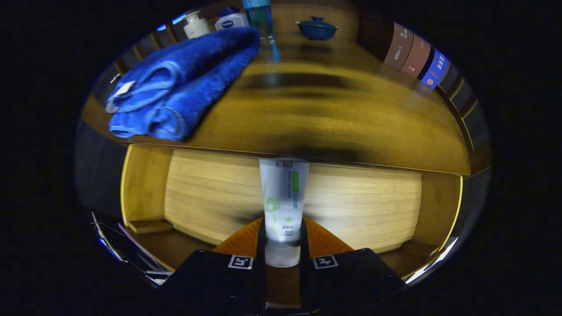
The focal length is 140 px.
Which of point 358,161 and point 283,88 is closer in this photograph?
point 358,161

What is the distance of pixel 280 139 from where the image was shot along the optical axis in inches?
3.77

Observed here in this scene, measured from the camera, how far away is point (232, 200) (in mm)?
176

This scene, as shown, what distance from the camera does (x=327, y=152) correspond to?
91 millimetres

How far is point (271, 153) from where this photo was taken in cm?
9.4

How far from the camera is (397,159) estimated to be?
0.085 m

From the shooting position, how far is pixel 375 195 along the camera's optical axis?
0.162m

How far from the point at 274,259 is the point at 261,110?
15.6 centimetres

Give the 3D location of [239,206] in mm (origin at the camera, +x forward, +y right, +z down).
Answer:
(174, -59, 64)

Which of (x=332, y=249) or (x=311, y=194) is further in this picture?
(x=311, y=194)

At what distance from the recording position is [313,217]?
161mm

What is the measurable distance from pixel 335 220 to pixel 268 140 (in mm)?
140

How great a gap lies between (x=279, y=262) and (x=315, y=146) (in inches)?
5.05

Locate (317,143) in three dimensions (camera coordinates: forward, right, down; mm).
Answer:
(93, 22, -16)

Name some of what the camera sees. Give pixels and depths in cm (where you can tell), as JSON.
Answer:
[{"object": "white cosmetic tube", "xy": [282, 197], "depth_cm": 11.8}, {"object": "folded blue towel", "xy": [180, 83], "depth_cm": 6.6}, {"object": "white jar", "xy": [195, 24]}, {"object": "wooden countertop", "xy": [333, 118], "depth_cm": 9.8}, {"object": "blue lidded bowl", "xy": [316, 28]}, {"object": "tall blue bottle", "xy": [260, 17]}]

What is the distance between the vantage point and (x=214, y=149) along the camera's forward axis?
3.88 inches

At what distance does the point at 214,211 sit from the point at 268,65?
0.224 metres

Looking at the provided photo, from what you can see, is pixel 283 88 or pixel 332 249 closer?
pixel 332 249
